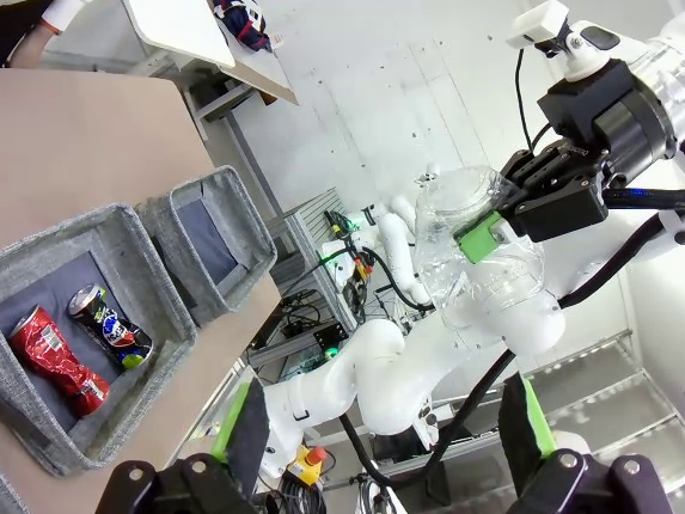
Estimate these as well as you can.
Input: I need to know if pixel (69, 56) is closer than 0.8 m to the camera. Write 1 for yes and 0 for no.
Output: 0
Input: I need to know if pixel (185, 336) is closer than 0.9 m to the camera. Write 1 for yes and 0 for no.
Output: 1
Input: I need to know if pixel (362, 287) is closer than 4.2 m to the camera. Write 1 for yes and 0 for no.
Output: 1
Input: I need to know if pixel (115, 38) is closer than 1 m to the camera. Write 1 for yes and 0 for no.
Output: 0
